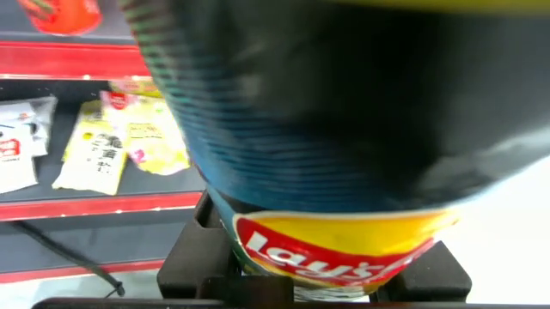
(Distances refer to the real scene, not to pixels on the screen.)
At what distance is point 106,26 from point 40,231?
0.949 m

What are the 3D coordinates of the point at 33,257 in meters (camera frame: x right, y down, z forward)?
(-0.777, 0.330, 0.909)

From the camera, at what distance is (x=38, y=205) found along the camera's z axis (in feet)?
2.068

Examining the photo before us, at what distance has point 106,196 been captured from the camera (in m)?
0.650

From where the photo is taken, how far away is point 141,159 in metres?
0.648

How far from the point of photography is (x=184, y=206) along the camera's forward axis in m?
0.695

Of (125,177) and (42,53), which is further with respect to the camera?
(125,177)

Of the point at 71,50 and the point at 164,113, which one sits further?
the point at 164,113

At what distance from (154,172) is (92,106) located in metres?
0.278

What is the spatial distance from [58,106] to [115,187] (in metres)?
0.313

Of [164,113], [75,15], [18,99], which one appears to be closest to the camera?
[75,15]

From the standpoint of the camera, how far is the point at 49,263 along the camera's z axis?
0.909m

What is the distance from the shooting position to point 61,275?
928 millimetres

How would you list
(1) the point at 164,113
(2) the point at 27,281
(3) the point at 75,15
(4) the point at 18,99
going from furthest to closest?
1. (2) the point at 27,281
2. (4) the point at 18,99
3. (1) the point at 164,113
4. (3) the point at 75,15

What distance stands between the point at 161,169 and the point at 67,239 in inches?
22.25

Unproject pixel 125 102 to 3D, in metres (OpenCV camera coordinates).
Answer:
(-0.305, -0.109, 0.574)

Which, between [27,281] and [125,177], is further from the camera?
[27,281]

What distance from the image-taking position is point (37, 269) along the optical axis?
901mm

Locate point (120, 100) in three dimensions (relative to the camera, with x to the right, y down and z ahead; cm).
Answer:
(-31.3, -11.2, 57.4)

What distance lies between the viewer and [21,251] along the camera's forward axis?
0.910 m

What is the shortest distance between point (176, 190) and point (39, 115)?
0.395 meters

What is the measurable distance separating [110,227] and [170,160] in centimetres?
51.9

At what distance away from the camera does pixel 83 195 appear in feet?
2.110
